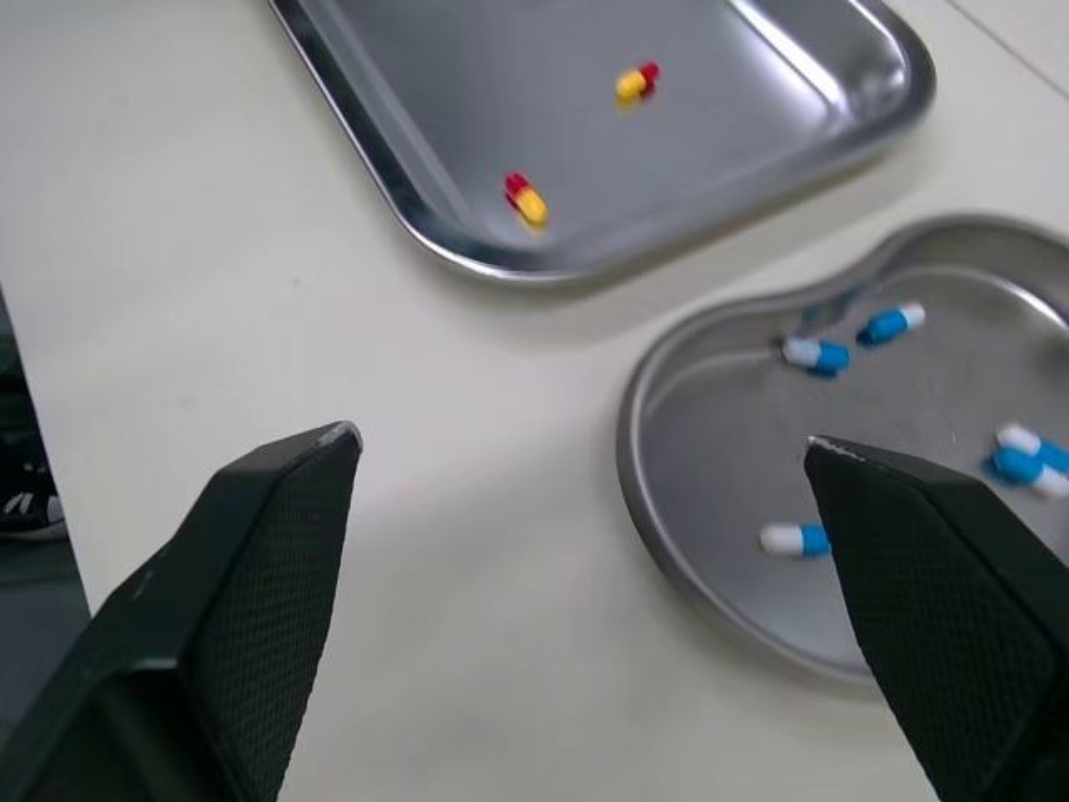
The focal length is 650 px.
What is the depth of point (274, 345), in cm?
21.3
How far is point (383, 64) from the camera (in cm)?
26.6
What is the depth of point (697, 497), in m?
0.190
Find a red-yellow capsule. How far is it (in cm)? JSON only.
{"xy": [521, 192], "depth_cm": 23.0}
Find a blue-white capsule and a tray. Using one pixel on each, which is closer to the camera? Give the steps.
Blue-white capsule: pixel (819, 355), depth ≈ 20.4 cm
Tray: pixel (699, 166), depth ≈ 24.8 cm
Depths: 20.4 < 24.8
Closer: blue-white capsule
